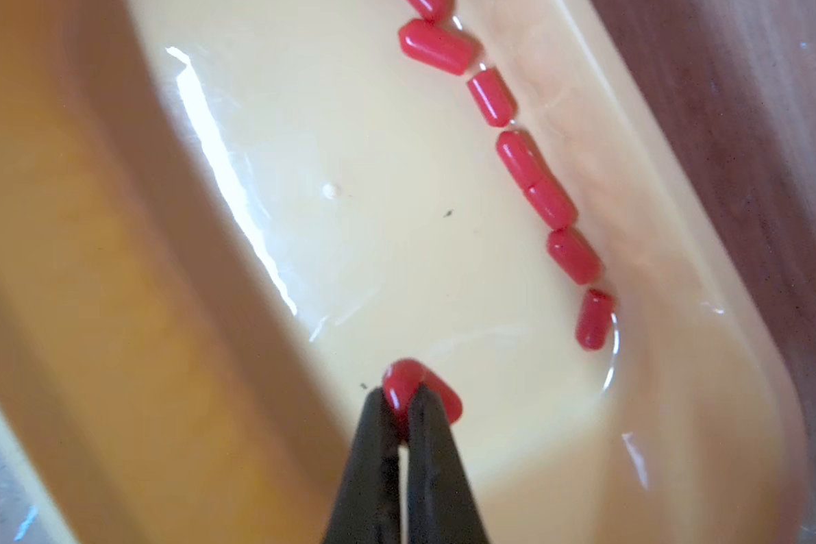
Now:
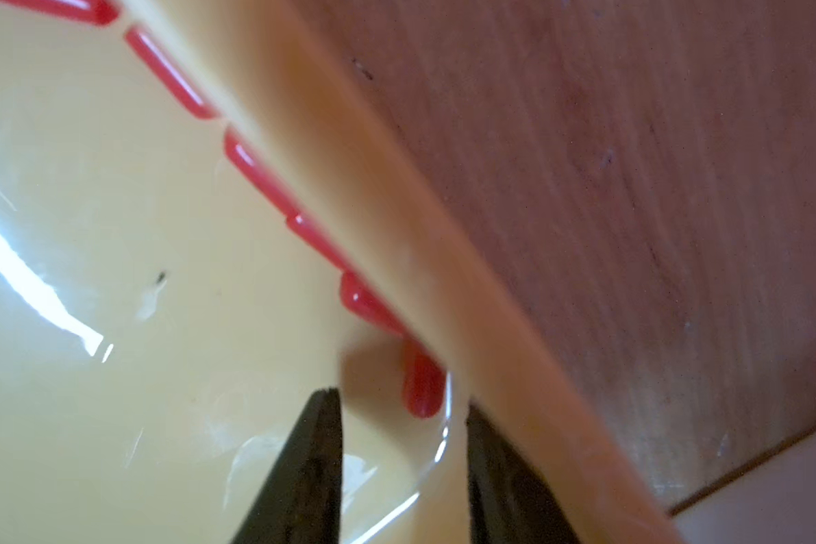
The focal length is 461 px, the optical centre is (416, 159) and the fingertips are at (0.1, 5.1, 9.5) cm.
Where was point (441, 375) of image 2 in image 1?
[605, 318]
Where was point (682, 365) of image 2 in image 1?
out of view
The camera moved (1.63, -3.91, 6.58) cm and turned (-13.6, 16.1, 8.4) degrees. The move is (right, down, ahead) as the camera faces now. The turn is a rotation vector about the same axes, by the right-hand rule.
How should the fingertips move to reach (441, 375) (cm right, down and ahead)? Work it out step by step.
Same point in image 1: (605, 318)
Lens distortion: small
With the camera's turn undone = (605, 318) rotated by (13.6, -16.1, -8.4) degrees = (472, 179)
Shift in y = 179 − 375 = -196 px
Pixels from centre = 179 − 159 = 20 px
Depth = (focal length × move down − pixels from centre × move ahead) / shift = (461 × (-3.91) − 20 × 6.58) / (-196) = (-1802.51 − 131.6) / (-196) = -1934.11 / (-196) = 9.9 cm
Right of the camera ≈ 0.5 cm
Down from the camera ≈ 4.3 cm
Offset = (right, down, depth) − fingertips = (0.5, 4.3, 9.9) − (0.1, 5.1, 9.5) = (0.4, -0.8, 0.4) cm
Between the fingers? maybe
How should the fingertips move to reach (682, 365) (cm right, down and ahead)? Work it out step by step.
Same point in image 1: out of view, so can't triangulate
Estimated depth ≈ 13.1 cm
Right of the camera ≈ 7.6 cm
Down from the camera ≈ 5.5 cm
Offset = (right, down, depth) − fingertips = (7.6, 5.5, 13.1) − (0.1, 5.1, 9.5) = (7.5, 0.4, 3.6) cm
Between the fingers? no
